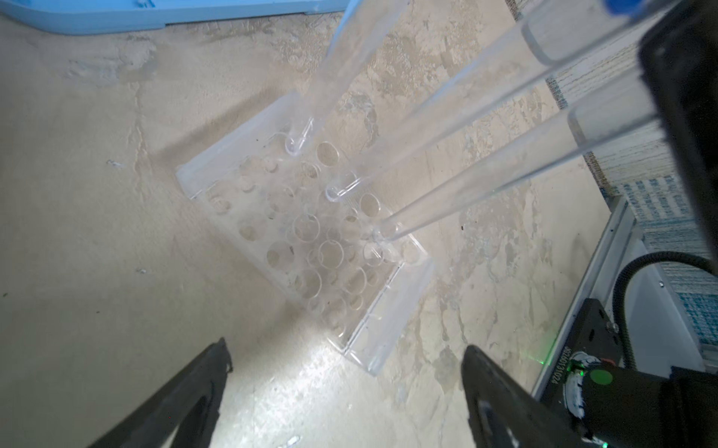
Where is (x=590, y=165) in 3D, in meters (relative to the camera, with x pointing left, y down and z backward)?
(-0.373, -0.072, -0.380)

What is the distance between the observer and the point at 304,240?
16.4 cm

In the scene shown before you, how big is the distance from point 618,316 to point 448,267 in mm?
270

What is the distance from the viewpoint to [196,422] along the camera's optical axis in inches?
3.10

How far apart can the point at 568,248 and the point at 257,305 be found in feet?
1.155

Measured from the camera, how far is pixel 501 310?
232mm

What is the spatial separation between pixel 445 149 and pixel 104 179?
247mm

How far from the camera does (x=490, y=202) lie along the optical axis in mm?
252

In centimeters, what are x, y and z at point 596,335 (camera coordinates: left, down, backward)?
(-27.5, 12.2, -27.4)

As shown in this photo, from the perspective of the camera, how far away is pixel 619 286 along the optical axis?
319mm

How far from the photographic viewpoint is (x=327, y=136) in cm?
18.5

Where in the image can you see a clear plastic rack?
(272, 217)

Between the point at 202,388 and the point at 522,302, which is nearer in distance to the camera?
the point at 202,388

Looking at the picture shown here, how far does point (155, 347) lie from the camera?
123mm

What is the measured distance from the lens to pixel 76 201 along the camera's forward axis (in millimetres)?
120

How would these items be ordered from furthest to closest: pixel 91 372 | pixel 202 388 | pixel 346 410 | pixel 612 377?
pixel 612 377, pixel 346 410, pixel 91 372, pixel 202 388

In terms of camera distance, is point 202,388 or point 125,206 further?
point 125,206

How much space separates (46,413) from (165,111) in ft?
0.461
